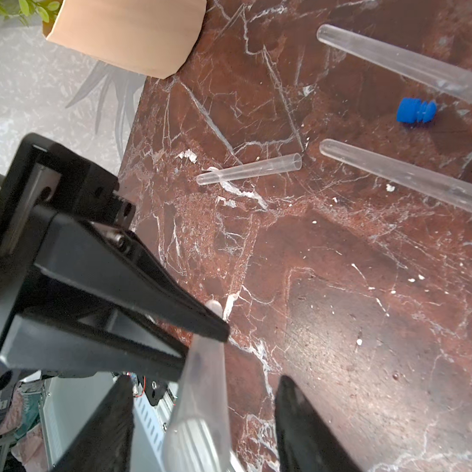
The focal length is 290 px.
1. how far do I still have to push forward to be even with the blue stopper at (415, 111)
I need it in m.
Approx. 0.155m.
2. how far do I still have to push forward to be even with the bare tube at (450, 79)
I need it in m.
Approx. 0.151m.
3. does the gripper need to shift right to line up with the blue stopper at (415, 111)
Yes
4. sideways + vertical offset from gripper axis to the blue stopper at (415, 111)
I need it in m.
It's 0.150m right and 0.062m up in the gripper's frame.
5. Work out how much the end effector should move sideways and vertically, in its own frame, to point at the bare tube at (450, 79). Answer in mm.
The in-plane displacement from the gripper axis to the bare tube at (450, 79) amounts to 164mm right and 81mm up.
